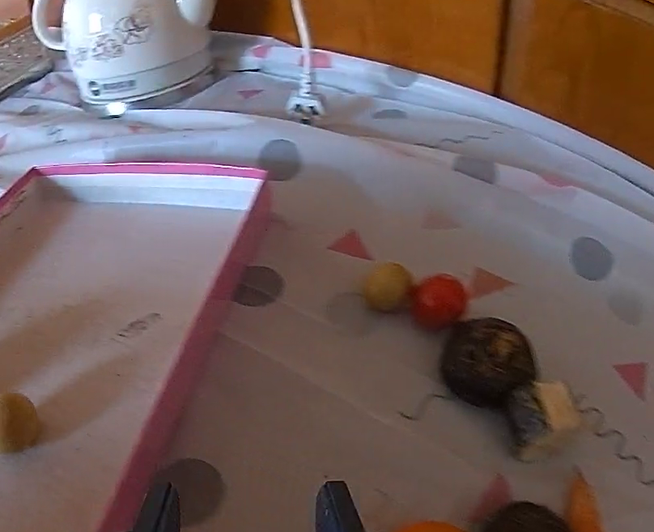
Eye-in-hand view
**Question:** How far off is the point at (314, 222) from whoever took this picture? In centimeters, please.
**Answer:** 31.1 cm.

**Question:** Which one's further back, the point at (131, 349) or the point at (97, 24)?
**Answer:** The point at (97, 24).

**Question:** Tell me how far it is between the point at (314, 222) and the point at (423, 478). In centimeters, please.
**Answer:** 17.1 cm.

**Question:** Which one is closer up, the point at (423, 478) or the point at (608, 84)?
**Answer:** The point at (423, 478).

